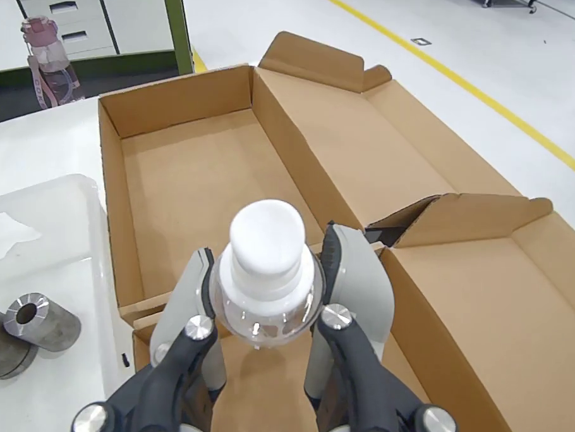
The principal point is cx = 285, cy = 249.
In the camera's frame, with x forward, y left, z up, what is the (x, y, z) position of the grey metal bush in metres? (0.240, 0.195, -0.059)
